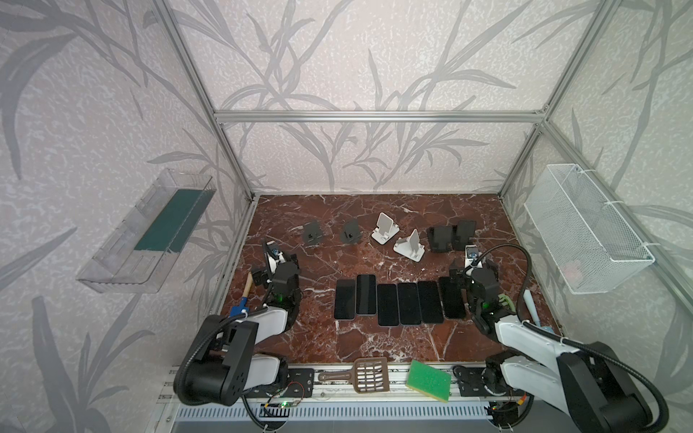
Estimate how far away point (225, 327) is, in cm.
49.2
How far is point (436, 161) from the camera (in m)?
1.168
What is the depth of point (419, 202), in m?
1.224
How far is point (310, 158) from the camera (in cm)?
114.2
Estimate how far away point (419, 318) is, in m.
0.879
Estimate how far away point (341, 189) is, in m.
1.280
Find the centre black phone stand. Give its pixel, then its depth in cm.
(439, 235), 100.5 cm
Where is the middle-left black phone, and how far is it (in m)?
(345, 291), 0.936 m
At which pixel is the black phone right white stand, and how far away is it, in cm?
(431, 304), 89.9 cm
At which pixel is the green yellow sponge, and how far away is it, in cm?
(430, 380), 74.5 cm
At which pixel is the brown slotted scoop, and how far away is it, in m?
(370, 375), 0.774 m
